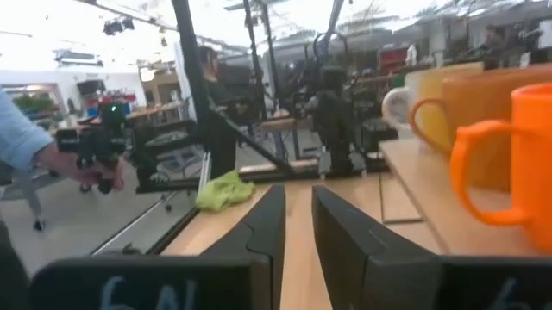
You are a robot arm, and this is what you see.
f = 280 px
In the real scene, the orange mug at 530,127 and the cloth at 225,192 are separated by 621 mm, point to point.
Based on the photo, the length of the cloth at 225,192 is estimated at 133 mm.
